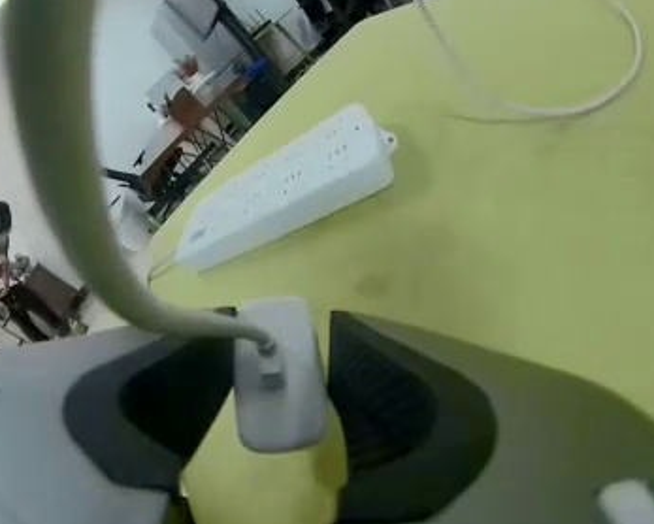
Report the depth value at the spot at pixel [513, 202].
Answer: 13.7cm
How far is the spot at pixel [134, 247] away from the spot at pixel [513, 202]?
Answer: 305.0cm
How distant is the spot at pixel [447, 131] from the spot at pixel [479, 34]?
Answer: 14.5cm
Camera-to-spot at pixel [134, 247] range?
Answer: 246.5cm
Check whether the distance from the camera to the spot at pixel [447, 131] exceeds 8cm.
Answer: Yes
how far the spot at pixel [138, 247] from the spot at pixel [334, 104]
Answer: 286.6cm
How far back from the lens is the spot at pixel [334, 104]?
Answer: 30.8cm
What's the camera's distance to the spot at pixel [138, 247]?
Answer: 248.7cm
